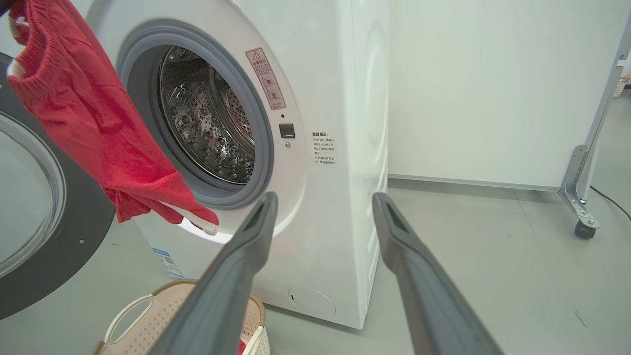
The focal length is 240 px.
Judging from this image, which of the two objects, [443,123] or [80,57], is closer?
[80,57]

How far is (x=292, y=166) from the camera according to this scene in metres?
0.368

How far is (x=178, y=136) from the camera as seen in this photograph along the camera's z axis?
54.9 centimetres

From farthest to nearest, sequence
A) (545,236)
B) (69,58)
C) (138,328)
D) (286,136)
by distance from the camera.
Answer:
1. (545,236)
2. (138,328)
3. (286,136)
4. (69,58)

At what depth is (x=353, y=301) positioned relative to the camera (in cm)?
45.6

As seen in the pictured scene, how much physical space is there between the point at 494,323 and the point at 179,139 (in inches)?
31.55

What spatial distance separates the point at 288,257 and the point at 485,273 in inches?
20.72

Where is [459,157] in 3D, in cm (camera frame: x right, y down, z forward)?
(50.9, -6.7, 83.2)

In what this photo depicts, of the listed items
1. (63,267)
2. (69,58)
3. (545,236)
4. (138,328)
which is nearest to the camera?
(69,58)

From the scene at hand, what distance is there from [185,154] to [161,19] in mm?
296

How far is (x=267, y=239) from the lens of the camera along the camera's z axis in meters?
0.087

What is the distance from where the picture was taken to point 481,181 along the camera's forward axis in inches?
33.28

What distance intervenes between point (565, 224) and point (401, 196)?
1.635 feet

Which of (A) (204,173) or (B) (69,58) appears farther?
(A) (204,173)

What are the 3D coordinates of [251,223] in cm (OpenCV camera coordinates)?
(-2.2, 1.7, 8.7)

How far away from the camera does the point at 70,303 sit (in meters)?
0.672

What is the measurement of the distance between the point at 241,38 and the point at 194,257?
0.501 meters

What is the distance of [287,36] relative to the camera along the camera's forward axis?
26.3 centimetres

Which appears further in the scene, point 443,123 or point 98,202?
point 443,123

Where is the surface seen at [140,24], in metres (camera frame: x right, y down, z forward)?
(-0.251, -0.221, 0.339)

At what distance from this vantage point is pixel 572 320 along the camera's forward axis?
477mm

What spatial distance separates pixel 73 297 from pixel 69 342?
170mm

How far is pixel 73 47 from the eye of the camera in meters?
0.211
